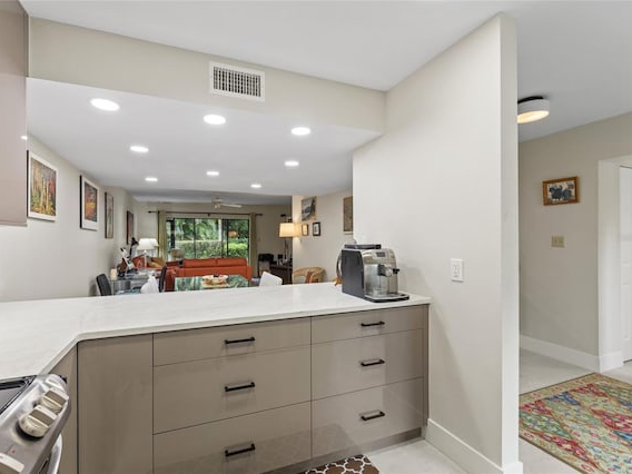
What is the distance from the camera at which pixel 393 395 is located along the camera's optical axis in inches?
77.8

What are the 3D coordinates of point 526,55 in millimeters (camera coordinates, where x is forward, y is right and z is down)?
(2074, 1333, -1155)

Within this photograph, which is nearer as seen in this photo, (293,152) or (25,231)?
(25,231)

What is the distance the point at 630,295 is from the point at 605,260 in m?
0.67

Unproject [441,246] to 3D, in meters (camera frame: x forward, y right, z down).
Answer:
(2.00, 0.77, 0.06)

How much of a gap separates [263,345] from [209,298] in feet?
1.97

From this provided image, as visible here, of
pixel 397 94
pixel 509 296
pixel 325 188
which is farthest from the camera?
pixel 325 188

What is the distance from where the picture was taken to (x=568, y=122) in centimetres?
325

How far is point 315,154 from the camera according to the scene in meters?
3.12

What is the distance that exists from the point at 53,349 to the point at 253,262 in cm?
947

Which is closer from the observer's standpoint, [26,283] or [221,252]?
[26,283]

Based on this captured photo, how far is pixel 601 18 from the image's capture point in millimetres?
1752

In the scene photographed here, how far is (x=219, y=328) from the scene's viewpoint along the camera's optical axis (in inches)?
60.2

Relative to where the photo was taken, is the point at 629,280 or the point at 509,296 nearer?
the point at 509,296

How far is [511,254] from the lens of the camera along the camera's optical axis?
168 centimetres

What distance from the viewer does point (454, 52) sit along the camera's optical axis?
1.90 meters

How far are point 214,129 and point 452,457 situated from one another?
2.67 metres

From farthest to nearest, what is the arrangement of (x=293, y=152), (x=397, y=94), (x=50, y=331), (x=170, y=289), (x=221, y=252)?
1. (x=221, y=252)
2. (x=170, y=289)
3. (x=293, y=152)
4. (x=397, y=94)
5. (x=50, y=331)

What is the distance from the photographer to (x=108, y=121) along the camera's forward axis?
7.00 ft

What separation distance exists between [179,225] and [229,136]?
325 inches

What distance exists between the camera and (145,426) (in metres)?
1.38

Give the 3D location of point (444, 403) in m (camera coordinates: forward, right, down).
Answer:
(1.98, 0.78, 1.02)

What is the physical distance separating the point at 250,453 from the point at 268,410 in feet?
0.72
